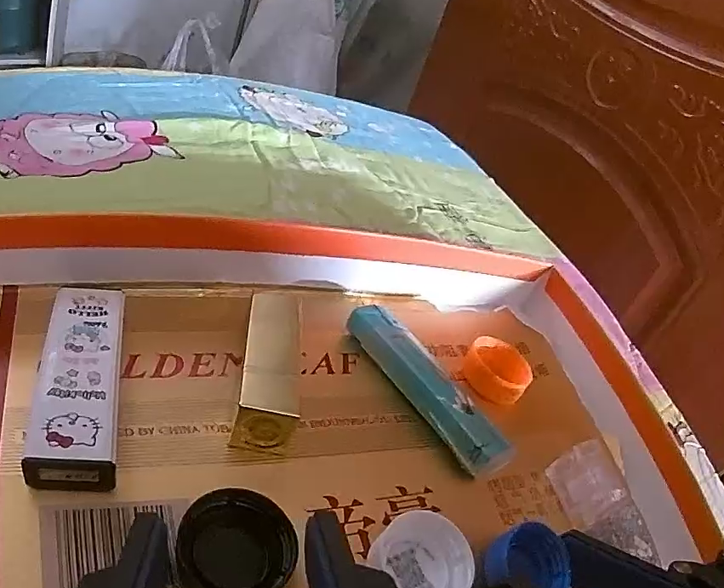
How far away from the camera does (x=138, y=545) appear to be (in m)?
0.090

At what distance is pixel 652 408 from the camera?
216mm

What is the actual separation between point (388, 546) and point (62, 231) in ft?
0.490

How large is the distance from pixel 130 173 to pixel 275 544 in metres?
0.222

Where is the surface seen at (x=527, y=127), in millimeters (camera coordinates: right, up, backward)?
(263, 261, -753)

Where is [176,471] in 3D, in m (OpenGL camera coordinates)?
(-0.051, -0.049, -0.132)

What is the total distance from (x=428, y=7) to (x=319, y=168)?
48.82 inches

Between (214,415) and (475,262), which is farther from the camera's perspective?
(475,262)

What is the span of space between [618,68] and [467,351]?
23.03 inches

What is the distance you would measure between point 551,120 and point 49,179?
682 mm

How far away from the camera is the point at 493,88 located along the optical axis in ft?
2.666

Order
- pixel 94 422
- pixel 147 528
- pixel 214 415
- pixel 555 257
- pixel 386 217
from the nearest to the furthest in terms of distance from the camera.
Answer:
pixel 147 528 < pixel 94 422 < pixel 214 415 < pixel 386 217 < pixel 555 257

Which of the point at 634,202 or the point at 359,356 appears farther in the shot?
the point at 634,202

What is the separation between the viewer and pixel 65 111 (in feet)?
1.013

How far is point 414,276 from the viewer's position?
0.243 m

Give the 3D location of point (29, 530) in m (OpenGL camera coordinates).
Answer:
(-0.081, -0.057, -0.099)

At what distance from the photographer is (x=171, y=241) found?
184 millimetres

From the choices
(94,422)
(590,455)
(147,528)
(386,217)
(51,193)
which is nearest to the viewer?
(147,528)

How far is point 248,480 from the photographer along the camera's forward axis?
14.0 centimetres

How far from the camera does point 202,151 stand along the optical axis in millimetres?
309

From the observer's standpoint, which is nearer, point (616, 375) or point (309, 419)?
point (309, 419)

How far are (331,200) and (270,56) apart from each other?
1.138 m

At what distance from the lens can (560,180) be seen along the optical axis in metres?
0.706
